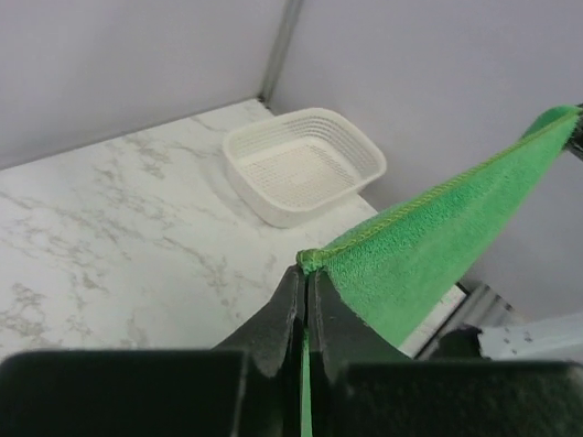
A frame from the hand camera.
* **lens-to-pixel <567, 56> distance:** 27 inches
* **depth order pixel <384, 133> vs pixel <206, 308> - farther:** pixel <384, 133>
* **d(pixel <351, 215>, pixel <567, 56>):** 19 inches
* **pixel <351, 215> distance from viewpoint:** 38 inches
